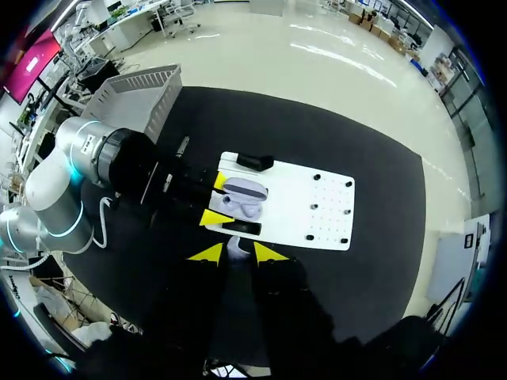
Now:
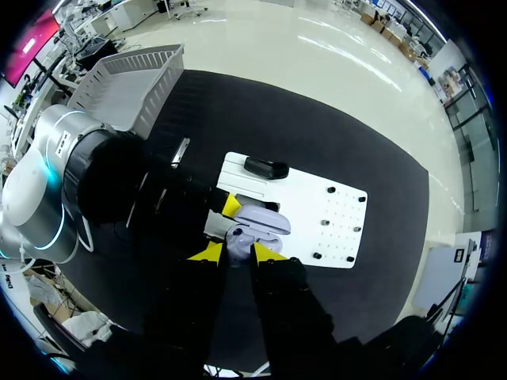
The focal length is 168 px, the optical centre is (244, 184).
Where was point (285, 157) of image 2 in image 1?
[273, 153]
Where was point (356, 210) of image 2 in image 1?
[344, 194]
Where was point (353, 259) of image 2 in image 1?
[347, 241]
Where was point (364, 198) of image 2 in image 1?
[351, 183]
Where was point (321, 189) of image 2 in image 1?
[307, 177]
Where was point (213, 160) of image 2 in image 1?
[211, 159]
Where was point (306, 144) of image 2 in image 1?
[291, 140]
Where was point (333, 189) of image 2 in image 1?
[319, 176]
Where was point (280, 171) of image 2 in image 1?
[267, 163]
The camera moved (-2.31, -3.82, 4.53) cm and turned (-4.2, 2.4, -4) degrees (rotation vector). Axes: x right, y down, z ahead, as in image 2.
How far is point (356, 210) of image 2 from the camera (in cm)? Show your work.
In image 1: (344, 194)
Lens distortion: too large to triangulate
Depth ≈ 27.4 cm
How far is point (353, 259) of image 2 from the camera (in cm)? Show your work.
In image 1: (347, 241)
Lens distortion: too large to triangulate
Depth ≈ 24.7 cm
